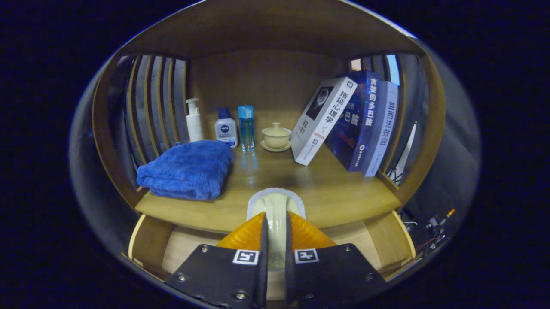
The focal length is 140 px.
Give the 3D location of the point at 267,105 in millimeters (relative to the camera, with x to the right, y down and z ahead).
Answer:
(-36, -194, 407)

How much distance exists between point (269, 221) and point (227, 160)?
188 millimetres

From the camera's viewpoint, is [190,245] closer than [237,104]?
Yes

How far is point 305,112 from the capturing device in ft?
1.286

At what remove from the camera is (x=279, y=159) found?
1.148 feet

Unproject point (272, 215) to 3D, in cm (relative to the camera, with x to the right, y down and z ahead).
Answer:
(-0.6, 6.3, 13.0)

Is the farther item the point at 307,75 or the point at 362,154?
the point at 307,75

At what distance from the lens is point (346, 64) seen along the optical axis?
12.87 inches

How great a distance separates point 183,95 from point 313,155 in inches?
17.05

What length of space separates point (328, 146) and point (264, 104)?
0.252 m

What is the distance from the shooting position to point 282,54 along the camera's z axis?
311mm

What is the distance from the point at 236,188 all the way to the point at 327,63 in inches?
19.22

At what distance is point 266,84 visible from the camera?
0.367 m

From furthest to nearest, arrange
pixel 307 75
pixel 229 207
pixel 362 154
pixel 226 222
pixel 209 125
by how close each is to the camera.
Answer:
pixel 209 125, pixel 307 75, pixel 362 154, pixel 229 207, pixel 226 222

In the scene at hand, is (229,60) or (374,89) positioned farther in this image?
(229,60)

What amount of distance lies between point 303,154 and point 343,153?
0.111 m

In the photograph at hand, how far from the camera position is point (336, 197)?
23.1cm

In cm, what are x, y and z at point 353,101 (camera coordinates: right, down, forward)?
(16.7, -15.0, 25.6)

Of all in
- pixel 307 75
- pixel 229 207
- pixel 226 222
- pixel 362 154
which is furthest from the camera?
pixel 307 75

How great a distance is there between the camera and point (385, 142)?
234 millimetres

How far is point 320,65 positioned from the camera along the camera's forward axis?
33.7 cm

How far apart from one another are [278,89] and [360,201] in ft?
1.318

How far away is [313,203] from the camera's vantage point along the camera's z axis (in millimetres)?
221
